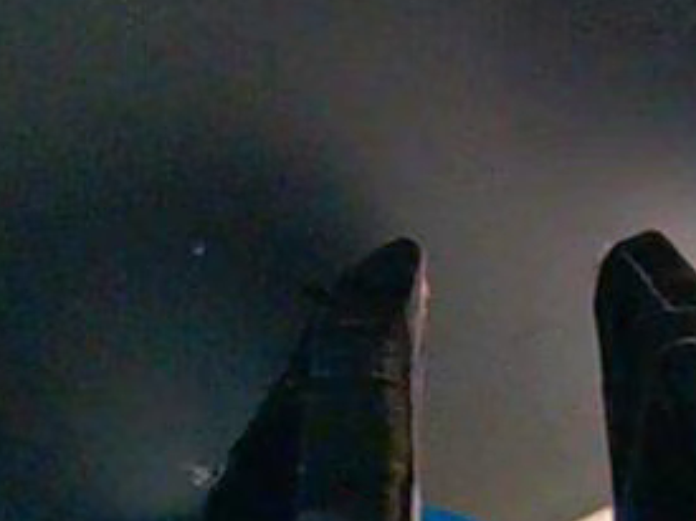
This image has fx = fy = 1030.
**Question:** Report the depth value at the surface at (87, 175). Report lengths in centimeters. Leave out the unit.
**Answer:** 28.1

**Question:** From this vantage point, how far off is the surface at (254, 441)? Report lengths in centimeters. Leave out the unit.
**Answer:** 7.7

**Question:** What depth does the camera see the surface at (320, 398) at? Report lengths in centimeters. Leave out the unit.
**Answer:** 7.8

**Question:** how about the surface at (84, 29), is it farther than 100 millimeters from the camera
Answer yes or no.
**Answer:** yes

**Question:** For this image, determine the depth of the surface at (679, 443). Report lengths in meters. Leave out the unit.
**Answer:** 0.075

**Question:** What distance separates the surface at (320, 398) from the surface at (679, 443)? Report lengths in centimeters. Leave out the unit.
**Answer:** 2.6

